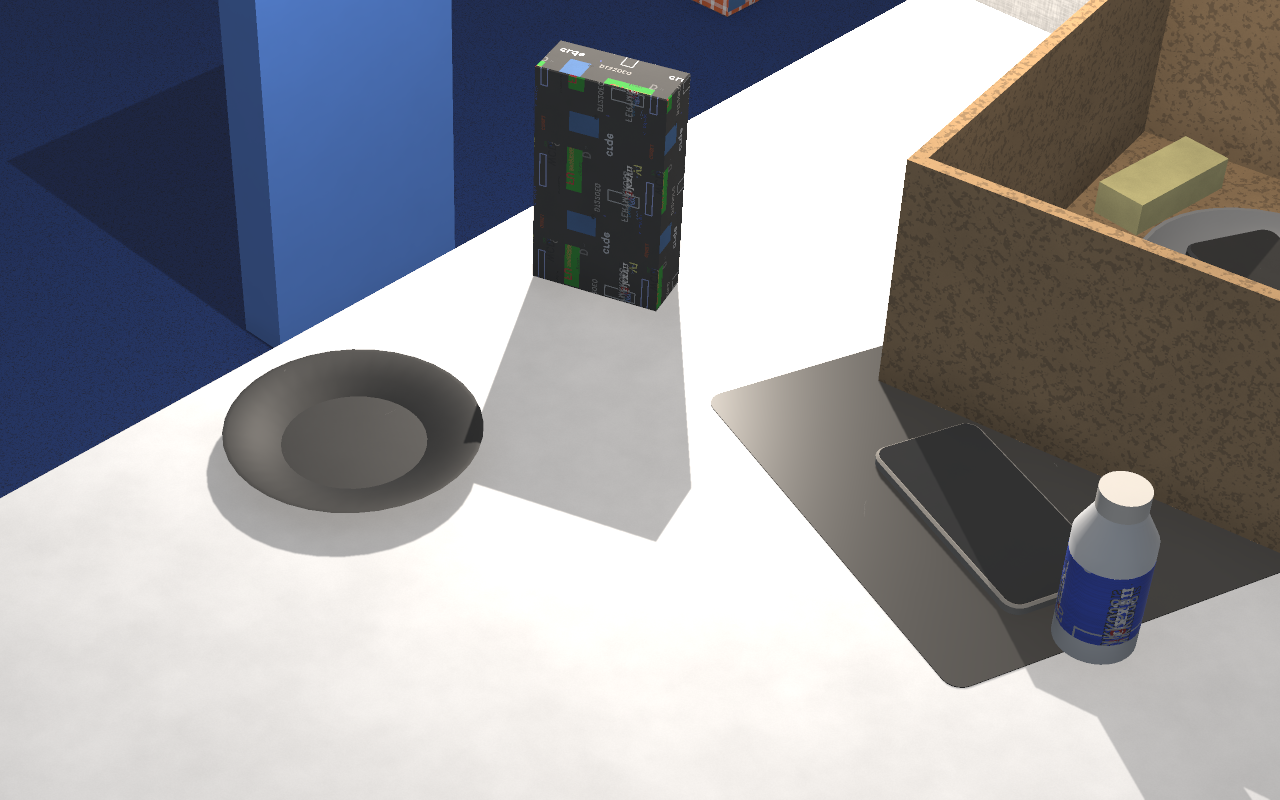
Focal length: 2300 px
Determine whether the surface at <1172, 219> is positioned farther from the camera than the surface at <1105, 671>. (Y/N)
Y
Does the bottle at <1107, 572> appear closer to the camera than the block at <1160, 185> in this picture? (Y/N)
Y
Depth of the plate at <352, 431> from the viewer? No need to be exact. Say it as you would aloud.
one hundred forty-three centimetres
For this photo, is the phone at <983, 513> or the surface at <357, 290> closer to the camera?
the phone at <983, 513>
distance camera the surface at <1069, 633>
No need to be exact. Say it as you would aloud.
one hundred thirty centimetres
